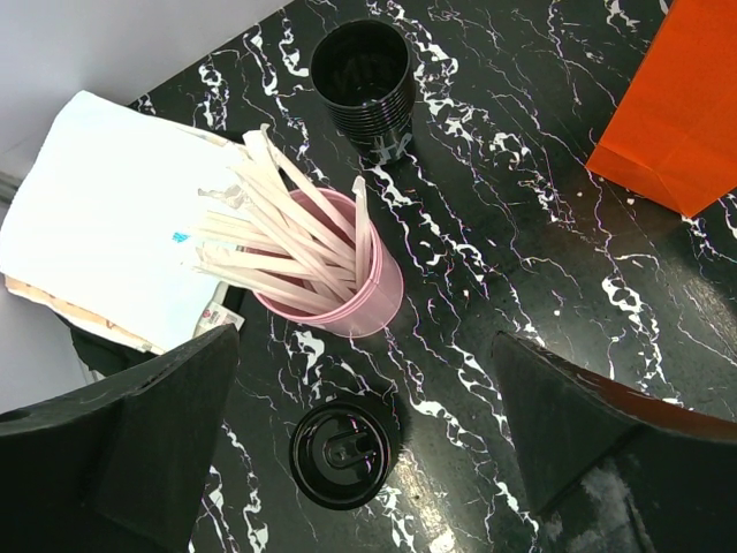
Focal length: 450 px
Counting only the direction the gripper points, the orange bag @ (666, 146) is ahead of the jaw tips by 242 millimeters.
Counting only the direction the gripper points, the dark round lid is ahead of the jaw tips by 62 millimeters.
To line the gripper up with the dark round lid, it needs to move 26 millimeters to the left.
